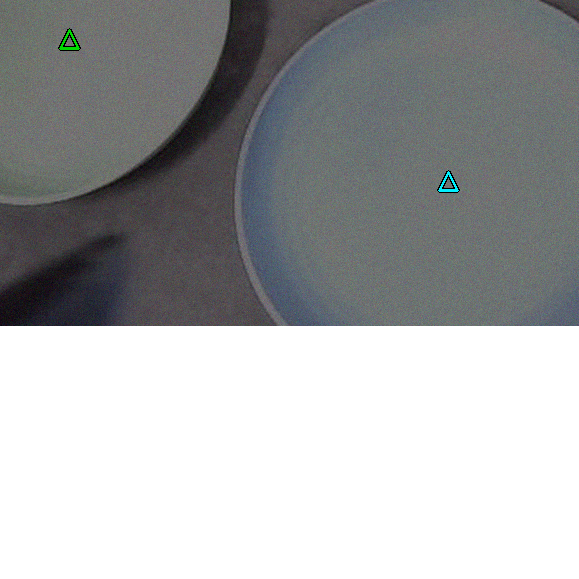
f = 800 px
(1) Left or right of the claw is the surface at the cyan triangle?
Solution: Right
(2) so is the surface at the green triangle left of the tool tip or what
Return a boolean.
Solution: True
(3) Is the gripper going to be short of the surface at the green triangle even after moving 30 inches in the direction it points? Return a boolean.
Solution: False
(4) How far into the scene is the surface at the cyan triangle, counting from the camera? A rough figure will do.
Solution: Approx. 16 inches
